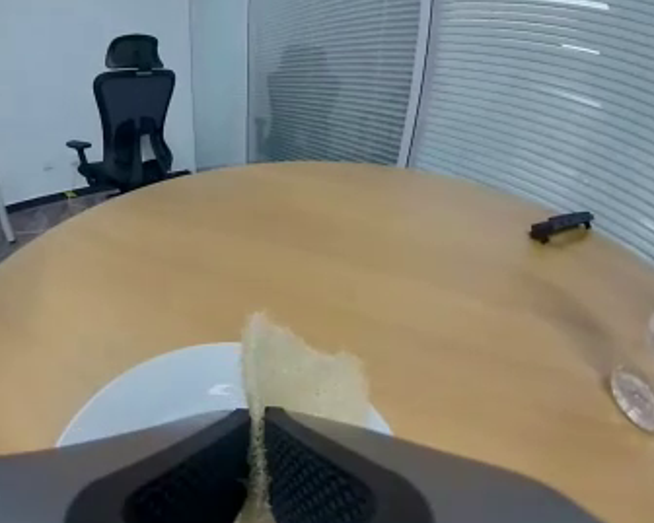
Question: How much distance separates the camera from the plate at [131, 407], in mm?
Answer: It's about 117 millimeters away.

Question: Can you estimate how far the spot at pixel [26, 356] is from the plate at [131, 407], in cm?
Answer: Around 9.5 centimeters.

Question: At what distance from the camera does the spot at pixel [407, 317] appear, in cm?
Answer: Approximately 22.1 centimeters.

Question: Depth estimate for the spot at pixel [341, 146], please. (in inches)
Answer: Its depth is about 44.1 inches.

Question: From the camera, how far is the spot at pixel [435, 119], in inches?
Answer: It's about 31.7 inches away.

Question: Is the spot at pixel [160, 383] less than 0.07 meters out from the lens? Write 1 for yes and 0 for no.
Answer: 0

